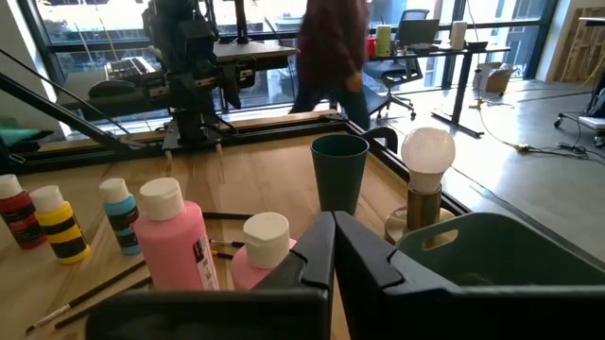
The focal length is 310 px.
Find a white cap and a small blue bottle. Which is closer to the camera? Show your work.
White cap: pixel (266, 226), depth ≈ 17.7 cm
Small blue bottle: pixel (120, 209), depth ≈ 36.4 cm
Comparison: 17.7 < 36.4
Closer: white cap
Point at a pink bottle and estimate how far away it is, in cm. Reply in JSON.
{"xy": [171, 228], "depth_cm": 22.2}
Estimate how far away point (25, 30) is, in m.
2.658
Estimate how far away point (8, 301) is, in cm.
33.3
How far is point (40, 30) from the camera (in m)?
2.821
